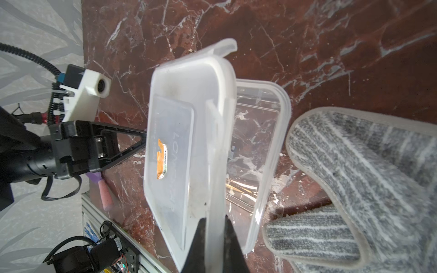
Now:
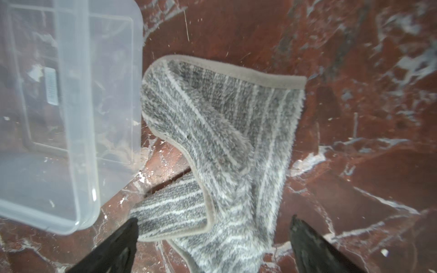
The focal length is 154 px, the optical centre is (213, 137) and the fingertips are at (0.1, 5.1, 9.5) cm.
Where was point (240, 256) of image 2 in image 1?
out of view
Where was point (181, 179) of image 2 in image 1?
[320, 210]
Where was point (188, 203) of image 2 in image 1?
[329, 235]
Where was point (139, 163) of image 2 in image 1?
[276, 186]
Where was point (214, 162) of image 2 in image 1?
[377, 203]
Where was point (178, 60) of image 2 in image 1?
[332, 111]
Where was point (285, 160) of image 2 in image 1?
out of view
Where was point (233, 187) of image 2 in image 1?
[402, 232]
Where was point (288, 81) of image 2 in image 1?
out of view
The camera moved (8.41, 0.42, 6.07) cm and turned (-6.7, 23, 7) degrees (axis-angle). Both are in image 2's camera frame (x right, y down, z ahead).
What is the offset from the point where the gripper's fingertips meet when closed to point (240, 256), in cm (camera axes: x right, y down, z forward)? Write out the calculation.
Match in image 1: out of view, so can't triangulate
Depth by eye ~ 16.0 cm
Right of the camera ~ 2.8 cm
Down from the camera ~ 11.5 cm
From the fingertips = (right, down, depth) - fingertips = (2.8, 11.5, 16.0) - (0.1, 5.1, 9.5) = (2.7, 6.4, 6.5) cm
Is that point where the fingertips would close? no
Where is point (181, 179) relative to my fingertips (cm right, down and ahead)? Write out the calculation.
Match in image 1: (320, 210)
Lens distortion: small
With the camera's turn undone = (320, 210) rotated by (6.7, -23, -7) degrees = (248, 172)
Disparity in x = 248 - 181 = 67 px
Pixels from centre = 248 - 213 = 35 px
Depth = (focal length * move right - pixels from centre * move ahead) / disparity = (154 * 8.41 - 35 * 6.07) / 67 = (1295.14 - 212.45) / 67 = 1082.69 / 67 = 16.2 cm
Right of the camera ~ -3.4 cm
Down from the camera ~ 4.2 cm
From the fingertips = (right, down, depth) - fingertips = (-3.4, 4.2, 16.2) - (0.1, 5.1, 9.5) = (-3.5, -0.9, 6.7) cm
Is that point where the fingertips would close? no
